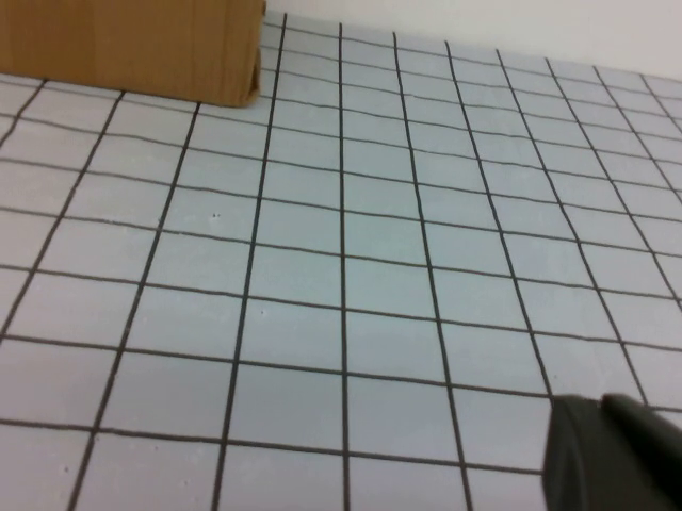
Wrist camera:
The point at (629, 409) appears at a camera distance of 11cm.
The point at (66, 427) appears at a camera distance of 25cm.
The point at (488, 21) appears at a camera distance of 58cm.
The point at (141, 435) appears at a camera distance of 25cm.
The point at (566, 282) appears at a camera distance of 37cm.
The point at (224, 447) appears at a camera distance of 25cm.
